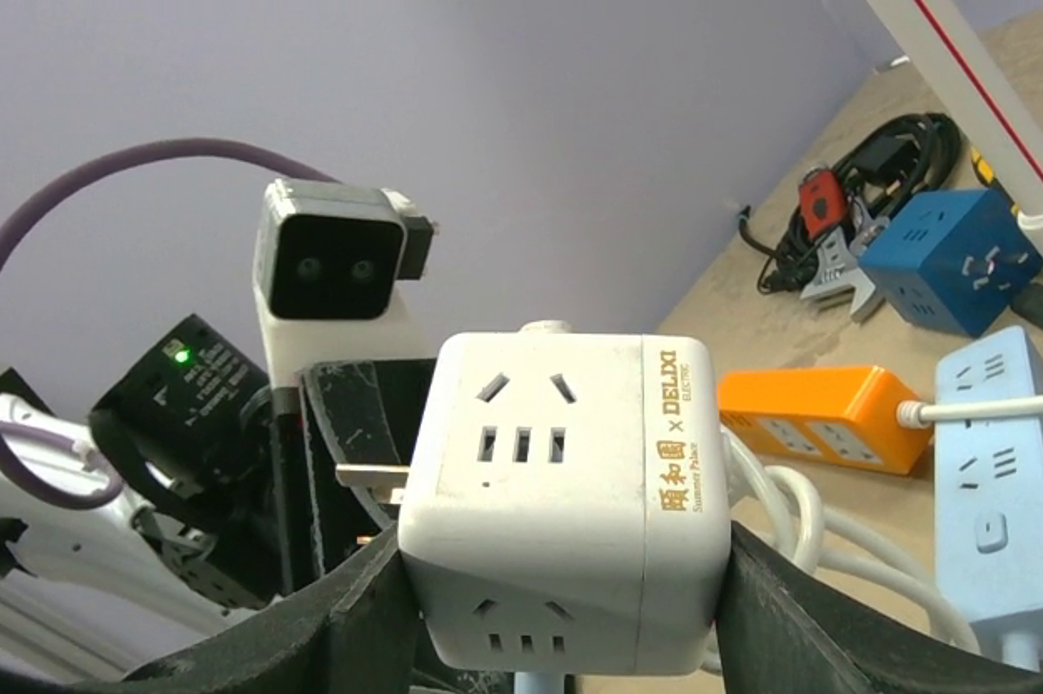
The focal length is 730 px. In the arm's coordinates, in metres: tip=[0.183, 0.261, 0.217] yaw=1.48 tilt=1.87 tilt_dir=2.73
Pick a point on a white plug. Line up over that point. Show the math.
White plug: at (566, 509)
Spot straight below the gripper: (567, 538)
Error right in the picture ≈ 0.014 m
Error up in the picture ≈ -0.023 m, after correcting for the viewing angle (in raw pixels, the point is above the landing spot)
Picture right, in the arm's axes = (cos(yaw), sin(yaw)) = (cos(1.48), sin(1.48)) = (0.091, 0.996)
Picture up, in the arm's axes = (-sin(yaw), cos(yaw)) = (-0.996, 0.091)
Move = error right · picture right + error up · picture up = 0.014 · (0.091, 0.996) + (-0.023) · (-0.996, 0.091) = (0.024, 0.012) m
Goal = tip + move = (0.183, 0.261) + (0.024, 0.012) = (0.207, 0.273) m
Length of the move = √(0.024² + 0.012²) = 0.027 m
Lined up to begin with (within 0.02 m)? 0.027 ≥ 0.02, so no
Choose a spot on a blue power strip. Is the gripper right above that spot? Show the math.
Blue power strip: at (1013, 571)
Spot straight below the gripper: (567, 538)
Error right in the picture ≈ 0.063 m
Error up in the picture ≈ 0.091 m, after correcting for the viewing angle (in raw pixels, the point is below the landing spot)
Picture right, in the arm's axes = (cos(yaw), sin(yaw)) = (cos(1.48), sin(1.48)) = (0.091, 0.996)
Picture up, in the arm's axes = (-sin(yaw), cos(yaw)) = (-0.996, 0.091)
Move = error right · picture right + error up · picture up = 0.063 · (0.091, 0.996) + 0.091 · (-0.996, 0.091) = (-0.085, 0.071) m
Goal = tip + move = (0.183, 0.261) + (-0.085, 0.071) = (0.098, 0.332) m
Length of the move = √((-0.085)² + 0.071²) = 0.111 m
Lined up (within 0.02 m)? 0.111 ≥ 0.02, so no
